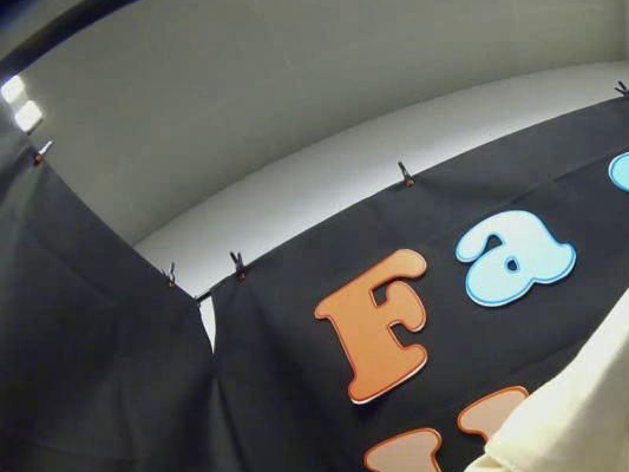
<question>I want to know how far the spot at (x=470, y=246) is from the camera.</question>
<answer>73 cm.</answer>
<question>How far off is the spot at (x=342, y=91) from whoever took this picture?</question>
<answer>187 cm.</answer>
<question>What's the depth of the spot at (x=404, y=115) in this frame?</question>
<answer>189 cm.</answer>
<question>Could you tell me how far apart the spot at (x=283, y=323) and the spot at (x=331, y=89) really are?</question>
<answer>145 cm.</answer>
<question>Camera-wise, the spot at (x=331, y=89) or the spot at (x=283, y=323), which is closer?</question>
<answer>The spot at (x=283, y=323).</answer>
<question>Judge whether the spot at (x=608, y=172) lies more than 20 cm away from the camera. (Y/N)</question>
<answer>Y.</answer>
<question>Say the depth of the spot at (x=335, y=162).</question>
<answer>177 cm.</answer>
